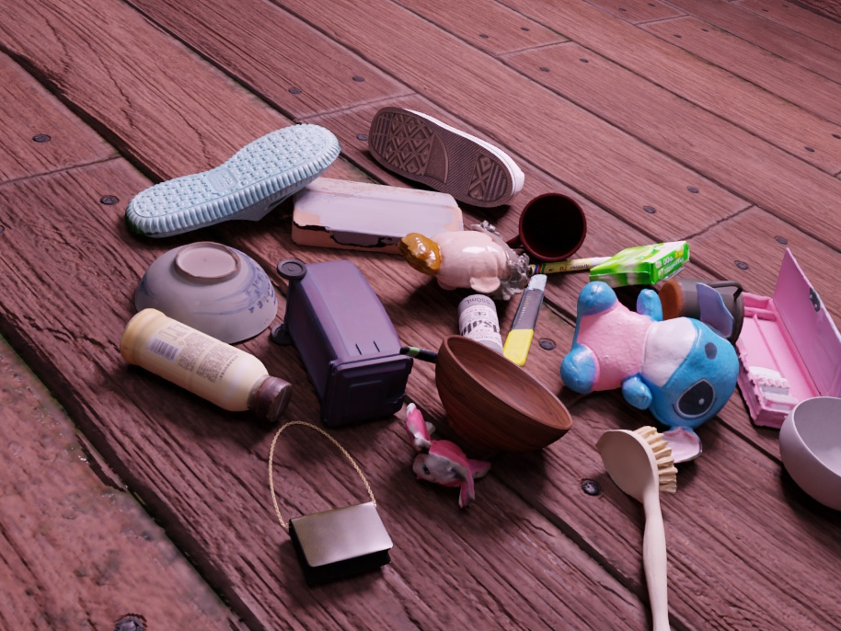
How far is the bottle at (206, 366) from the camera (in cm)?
79.4
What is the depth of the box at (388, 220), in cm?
109.0
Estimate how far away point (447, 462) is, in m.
0.752
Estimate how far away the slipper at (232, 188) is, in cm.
102.7
